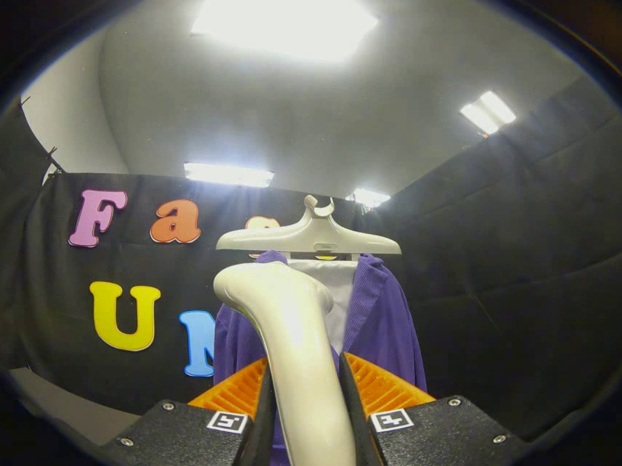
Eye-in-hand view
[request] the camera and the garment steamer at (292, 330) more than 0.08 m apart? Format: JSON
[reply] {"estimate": true}
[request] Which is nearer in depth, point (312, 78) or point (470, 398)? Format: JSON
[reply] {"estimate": "point (470, 398)"}
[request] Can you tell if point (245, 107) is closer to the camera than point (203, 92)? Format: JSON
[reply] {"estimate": false}
